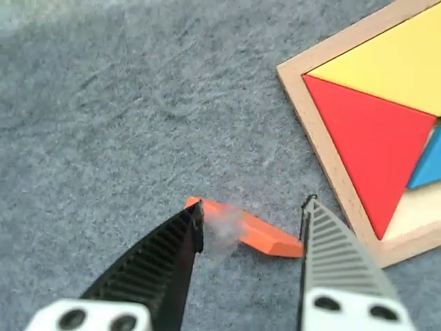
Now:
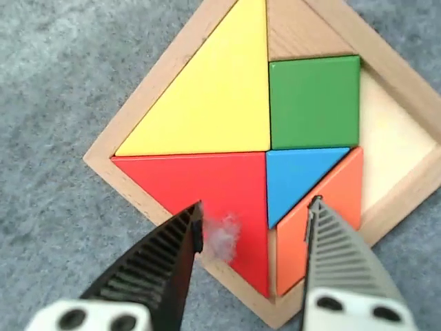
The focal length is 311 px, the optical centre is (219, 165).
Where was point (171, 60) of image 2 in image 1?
[387, 14]
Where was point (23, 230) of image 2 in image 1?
[181, 112]
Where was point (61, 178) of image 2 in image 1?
[238, 79]
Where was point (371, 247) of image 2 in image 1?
out of view
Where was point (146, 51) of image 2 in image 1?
[362, 0]
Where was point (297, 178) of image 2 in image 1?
out of view
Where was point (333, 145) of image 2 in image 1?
out of view
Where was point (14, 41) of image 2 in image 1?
out of view
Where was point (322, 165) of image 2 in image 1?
out of view
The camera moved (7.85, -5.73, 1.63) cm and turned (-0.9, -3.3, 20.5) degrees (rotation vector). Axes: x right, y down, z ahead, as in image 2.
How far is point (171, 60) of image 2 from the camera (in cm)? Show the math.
In image 1: (387, 14)
Lens distortion: small
Corrected for the turn = (387, 14) rotated by (0.9, 3.3, -20.5) degrees = (344, -51)
Disparity in x = 344 − 171 = 173 px
Pixels from centre = 344 − 219 = 125 px
Depth = (focal length × move right − pixels from centre × move ahead) / disparity = (311 × 7.85 − 125 × 1.63) / 173 = (2441.35 − 203.75) / 173 = 2237.6 / 173 = 12.9 cm
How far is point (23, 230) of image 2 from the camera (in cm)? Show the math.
In image 1: (181, 112)
Lens distortion: small
Corrected for the turn = (181, 112) rotated by (0.9, 3.3, -20.5) degrees = (182, 121)
Disparity in x = 182 − 23 = 159 px
Pixels from centre = 182 − 219 = -37 px
Depth = (focal length × move right − pixels from centre × move ahead) / disparity = (311 × 7.85 − (-37) × 1.63) / 159 = (2441.35 − (-60.31)) / 159 = 2501.66 / 159 = 15.7 cm
